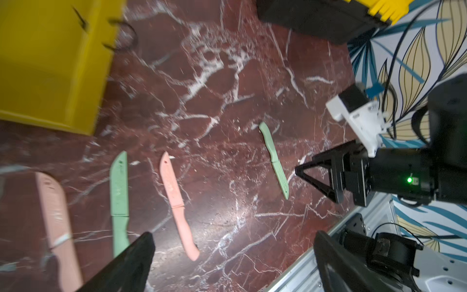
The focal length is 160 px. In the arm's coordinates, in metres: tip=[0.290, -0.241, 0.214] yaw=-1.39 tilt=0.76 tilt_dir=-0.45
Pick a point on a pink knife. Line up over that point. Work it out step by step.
Pink knife: pixel (169, 179)
Going straight down, the gripper lands at: (174, 192)
Error right in the image ≈ -0.010 m
Error up in the image ≈ 0.018 m
Image right, in the arm's axes = (cos(yaw), sin(yaw)) = (cos(-1.39), sin(-1.39)) = (0.180, -0.984)
Image up, in the arm's axes = (-sin(yaw), cos(yaw)) = (0.984, 0.180)
Move = error right × image right + error up × image up = -0.010 × (0.180, -0.984) + 0.018 × (0.984, 0.180) = (0.016, 0.013) m
New position = tip + move = (0.290, -0.241) + (0.016, 0.013) = (0.306, -0.228) m
Distance to move = √(0.016² + 0.013²) = 0.021 m
Lined up already (within 0.02 m)? 0.021 ≥ 0.02, so no
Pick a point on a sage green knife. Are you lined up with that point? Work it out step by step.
Sage green knife: pixel (263, 127)
Going straight down, the gripper lands at: (174, 192)
Error right in the image ≈ 0.176 m
Error up in the image ≈ 0.116 m
Image right, in the arm's axes = (cos(yaw), sin(yaw)) = (cos(-1.39), sin(-1.39)) = (0.180, -0.984)
Image up, in the arm's axes = (-sin(yaw), cos(yaw)) = (0.984, 0.180)
Move = error right × image right + error up × image up = 0.176 × (0.180, -0.984) + 0.116 × (0.984, 0.180) = (0.146, -0.152) m
New position = tip + move = (0.290, -0.241) + (0.146, -0.152) = (0.436, -0.393) m
Distance to move = √(0.146² + (-0.152)²) = 0.211 m
Lined up (within 0.02 m)? 0.211 ≥ 0.02, so no
